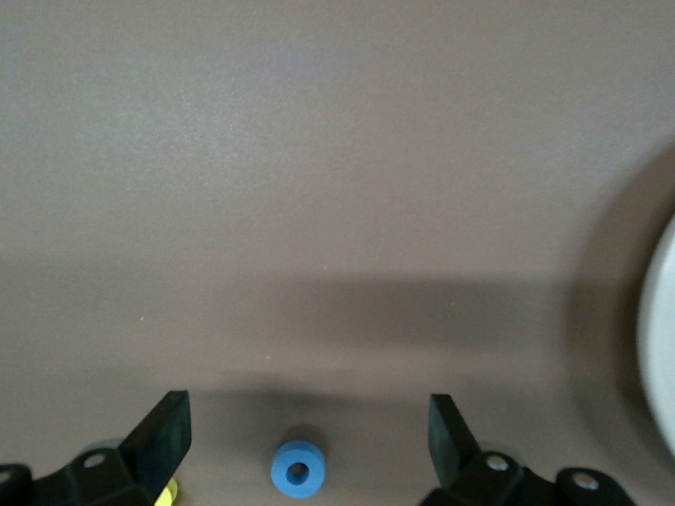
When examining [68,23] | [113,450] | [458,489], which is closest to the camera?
[458,489]

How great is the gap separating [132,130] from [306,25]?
3.58 inches

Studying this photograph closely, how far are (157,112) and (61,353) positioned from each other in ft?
0.401

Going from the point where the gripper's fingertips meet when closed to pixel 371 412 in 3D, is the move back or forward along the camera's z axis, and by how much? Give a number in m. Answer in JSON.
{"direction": "forward", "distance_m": 0.031}

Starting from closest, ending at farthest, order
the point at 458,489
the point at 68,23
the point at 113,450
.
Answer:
the point at 458,489 < the point at 113,450 < the point at 68,23

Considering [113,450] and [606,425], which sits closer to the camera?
[113,450]

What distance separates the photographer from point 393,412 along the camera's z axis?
0.639 ft

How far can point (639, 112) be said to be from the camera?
0.597ft

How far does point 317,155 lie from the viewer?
18.4cm

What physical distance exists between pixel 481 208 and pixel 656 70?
98mm

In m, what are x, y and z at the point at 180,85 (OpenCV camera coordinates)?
(-0.071, -0.076, 0.181)

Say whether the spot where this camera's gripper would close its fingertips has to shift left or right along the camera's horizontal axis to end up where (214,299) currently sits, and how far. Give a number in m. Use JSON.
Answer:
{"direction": "left", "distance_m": 0.048}

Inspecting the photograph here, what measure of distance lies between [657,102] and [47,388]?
312 mm

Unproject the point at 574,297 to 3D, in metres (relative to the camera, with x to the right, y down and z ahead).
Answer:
(0.109, 0.020, 0.188)

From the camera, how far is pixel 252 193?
185mm

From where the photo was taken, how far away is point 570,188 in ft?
0.606

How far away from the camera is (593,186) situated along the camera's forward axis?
0.184 meters

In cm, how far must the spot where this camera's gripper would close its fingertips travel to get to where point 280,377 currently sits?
3.4

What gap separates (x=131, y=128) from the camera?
18.3 centimetres

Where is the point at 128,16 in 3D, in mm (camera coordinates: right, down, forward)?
(-94, -105, 179)

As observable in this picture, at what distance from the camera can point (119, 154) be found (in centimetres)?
18.4

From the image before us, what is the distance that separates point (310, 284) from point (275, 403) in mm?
60

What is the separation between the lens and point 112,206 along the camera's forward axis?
0.186 meters

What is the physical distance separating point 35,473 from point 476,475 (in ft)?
0.698

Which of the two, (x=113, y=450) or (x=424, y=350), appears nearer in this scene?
(x=113, y=450)

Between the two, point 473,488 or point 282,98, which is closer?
point 473,488

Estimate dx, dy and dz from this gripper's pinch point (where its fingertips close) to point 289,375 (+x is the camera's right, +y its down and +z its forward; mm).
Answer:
(-13, -2, 29)
